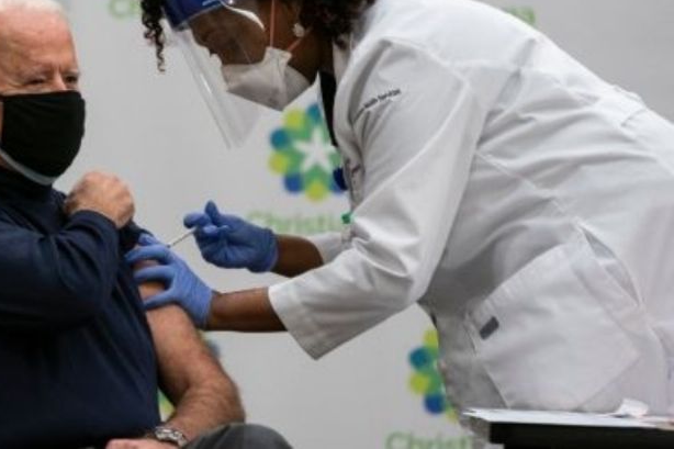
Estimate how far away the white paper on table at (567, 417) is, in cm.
499.8
